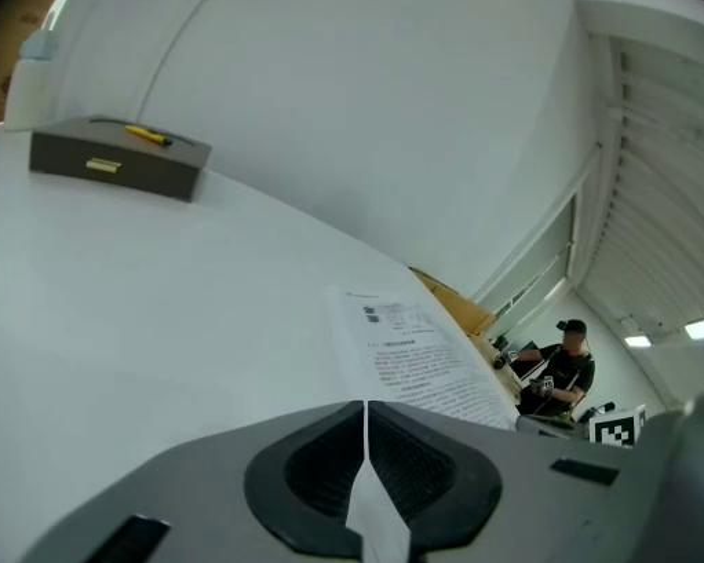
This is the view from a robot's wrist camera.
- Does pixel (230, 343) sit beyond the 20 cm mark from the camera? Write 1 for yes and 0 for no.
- 0
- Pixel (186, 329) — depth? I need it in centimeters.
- I'd estimate 12.0 cm.
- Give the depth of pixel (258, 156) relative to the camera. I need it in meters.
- Roughly 0.484 m from the viewpoint.
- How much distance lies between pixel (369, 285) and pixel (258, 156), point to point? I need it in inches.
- Straight line: 17.8 in.
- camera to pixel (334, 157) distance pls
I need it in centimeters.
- 55.7 cm.
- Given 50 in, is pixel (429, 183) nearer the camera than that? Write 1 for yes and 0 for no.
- 1
